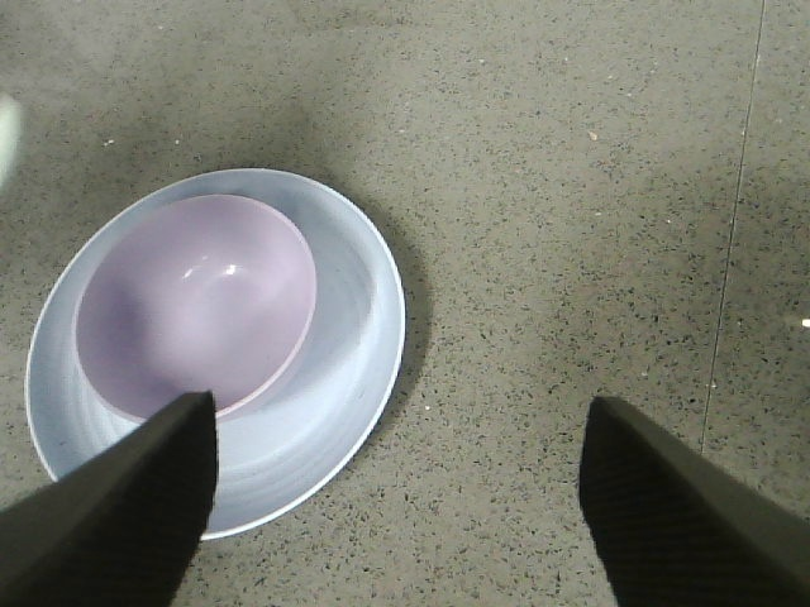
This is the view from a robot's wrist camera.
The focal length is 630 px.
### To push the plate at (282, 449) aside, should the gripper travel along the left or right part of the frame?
Left

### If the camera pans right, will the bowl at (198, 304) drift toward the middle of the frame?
No

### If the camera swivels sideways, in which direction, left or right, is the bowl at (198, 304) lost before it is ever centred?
Right

